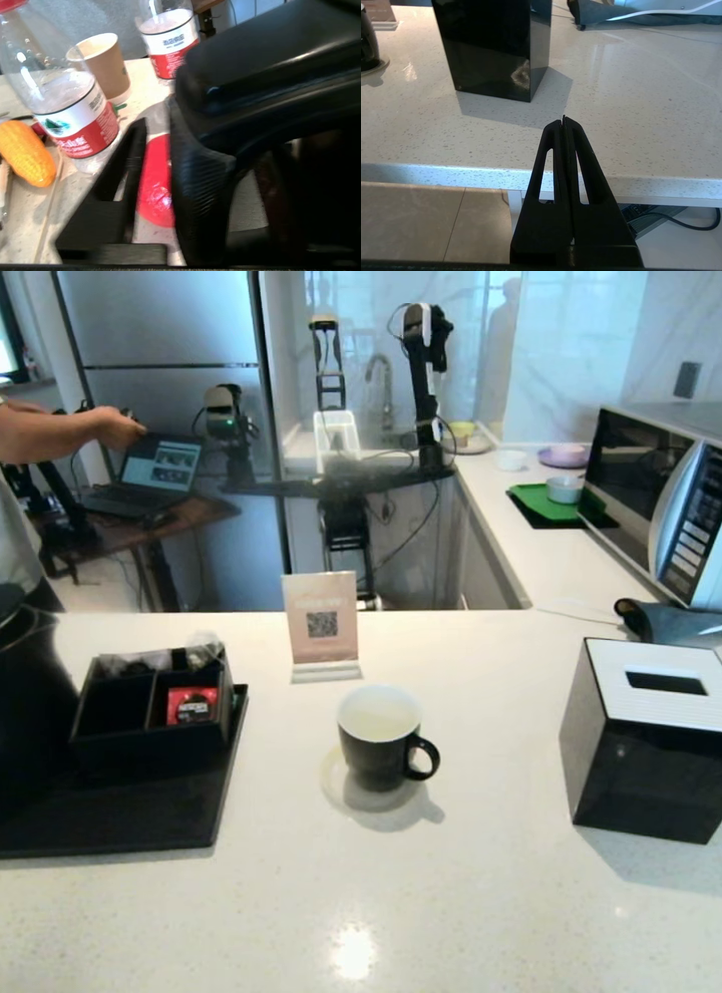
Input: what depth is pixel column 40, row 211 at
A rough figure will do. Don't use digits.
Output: Three hundred two millimetres
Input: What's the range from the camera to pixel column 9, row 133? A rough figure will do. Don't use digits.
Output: Three hundred thirty-two millimetres
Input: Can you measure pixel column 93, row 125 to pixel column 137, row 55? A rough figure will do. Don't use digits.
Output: Four hundred fifty-five millimetres
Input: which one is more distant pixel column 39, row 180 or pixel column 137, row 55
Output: Pixel column 137, row 55
